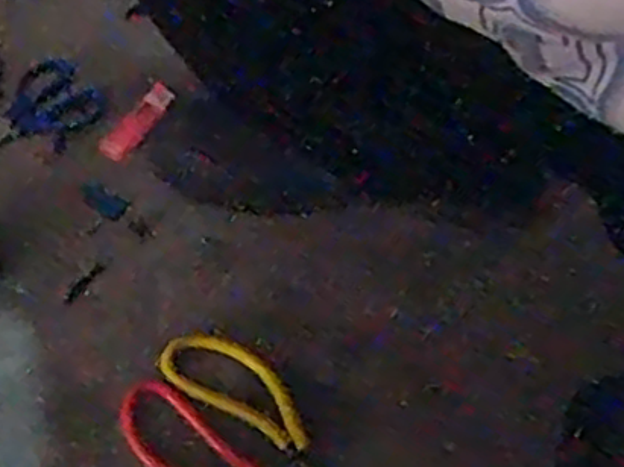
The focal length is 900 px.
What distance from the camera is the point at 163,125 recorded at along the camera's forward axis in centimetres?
68.9

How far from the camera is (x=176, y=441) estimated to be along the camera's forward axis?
572 millimetres

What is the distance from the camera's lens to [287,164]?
66.5 centimetres

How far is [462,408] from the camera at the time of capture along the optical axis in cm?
59.0

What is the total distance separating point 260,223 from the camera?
643 millimetres

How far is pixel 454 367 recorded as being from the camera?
599 millimetres

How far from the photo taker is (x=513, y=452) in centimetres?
57.5

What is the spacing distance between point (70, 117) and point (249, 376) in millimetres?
252

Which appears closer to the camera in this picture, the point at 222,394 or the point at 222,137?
the point at 222,394

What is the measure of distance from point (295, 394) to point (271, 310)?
0.06 m

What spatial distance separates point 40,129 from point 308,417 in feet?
0.98

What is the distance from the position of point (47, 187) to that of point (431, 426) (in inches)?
12.36

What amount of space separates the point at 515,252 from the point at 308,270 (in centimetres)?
12.7

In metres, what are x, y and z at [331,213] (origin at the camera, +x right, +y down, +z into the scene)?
(0.011, -0.014, 0.644)

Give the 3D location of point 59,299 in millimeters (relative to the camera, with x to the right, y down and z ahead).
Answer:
(-173, 46, 607)

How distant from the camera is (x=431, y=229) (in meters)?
0.63

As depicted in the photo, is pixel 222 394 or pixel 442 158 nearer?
pixel 222 394

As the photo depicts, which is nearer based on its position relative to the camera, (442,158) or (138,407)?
(138,407)

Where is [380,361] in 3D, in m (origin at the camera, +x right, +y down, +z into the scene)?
(0.040, 0.082, 0.606)

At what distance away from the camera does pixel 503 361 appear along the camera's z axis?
594 millimetres

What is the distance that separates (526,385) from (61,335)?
0.29 metres
